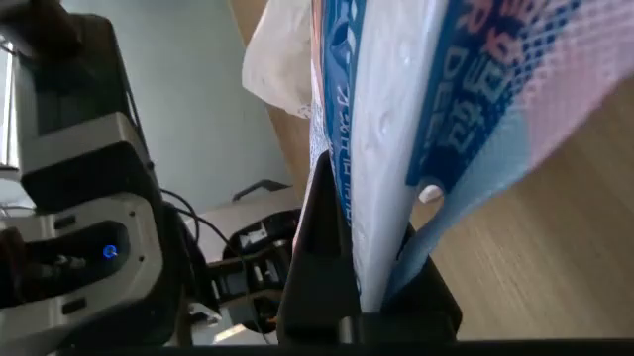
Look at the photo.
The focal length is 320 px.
Input: Taking depth into account, what's the distance between the point at (129, 118) and the point at (246, 33)? Roughly is fine. Tell me briefly.
Output: ~244 mm
Input: Taking depth into account, what's the distance between the point at (41, 56) and the point at (618, 136)? Roughly is fine. Tell me briefly.
Output: ~821 mm
Input: Taking depth into account, what's the distance between the point at (230, 218) and the point at (573, 302)? Roughly is fine. Tell me briefly.
Output: ~982 mm
Input: How far does the camera sit from the point at (41, 56)? Roughly is fine. Tell me briefly.
Output: Depth: 518 mm.
Input: I need to know which is nearer the camera, the point at (230, 218) or the point at (618, 136). Tell me briefly.
Output: That would be the point at (618, 136).
